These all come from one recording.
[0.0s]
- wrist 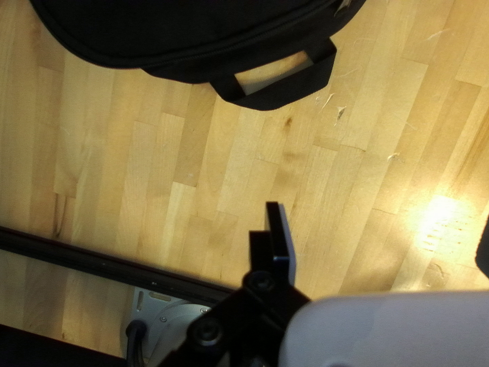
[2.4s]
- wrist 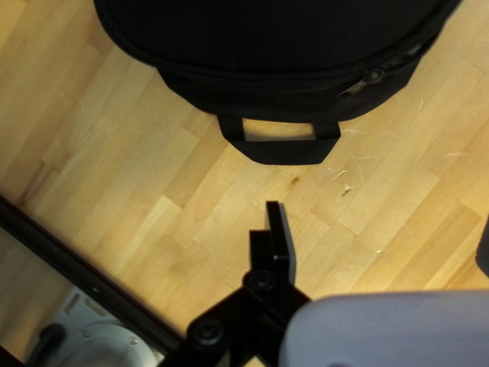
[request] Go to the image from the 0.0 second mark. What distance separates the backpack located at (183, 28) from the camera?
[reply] 30.7 cm
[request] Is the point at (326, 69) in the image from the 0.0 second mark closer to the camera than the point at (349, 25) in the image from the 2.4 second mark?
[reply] no
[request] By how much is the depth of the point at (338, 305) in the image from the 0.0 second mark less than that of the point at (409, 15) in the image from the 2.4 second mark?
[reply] 16.2 cm
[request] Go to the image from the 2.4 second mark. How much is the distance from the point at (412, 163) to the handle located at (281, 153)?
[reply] 13.0 cm
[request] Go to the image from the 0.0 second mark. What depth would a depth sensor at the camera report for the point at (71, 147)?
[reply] 40.6 cm
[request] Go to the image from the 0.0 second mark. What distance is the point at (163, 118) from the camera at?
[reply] 38.8 cm
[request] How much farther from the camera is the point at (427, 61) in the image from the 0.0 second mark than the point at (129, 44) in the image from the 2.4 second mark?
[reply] 7.4 cm
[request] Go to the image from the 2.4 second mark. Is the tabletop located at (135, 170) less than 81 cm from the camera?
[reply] yes
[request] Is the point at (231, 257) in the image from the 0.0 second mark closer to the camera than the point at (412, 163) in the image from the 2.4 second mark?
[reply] no
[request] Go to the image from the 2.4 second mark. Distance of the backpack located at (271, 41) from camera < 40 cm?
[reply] yes
